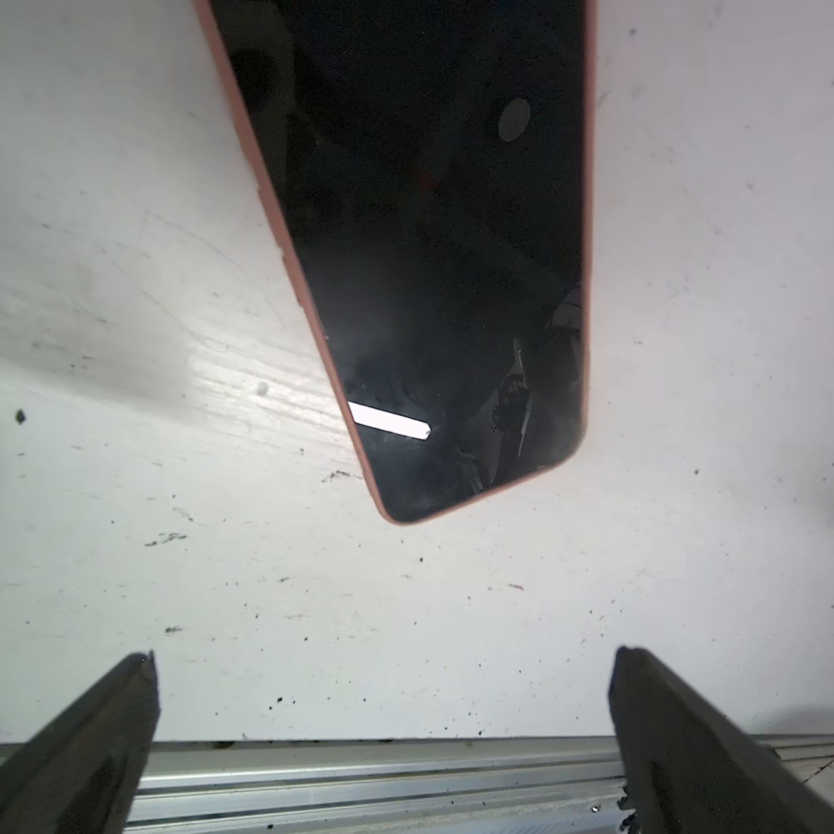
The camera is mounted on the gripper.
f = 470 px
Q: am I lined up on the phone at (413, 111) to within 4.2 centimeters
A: no
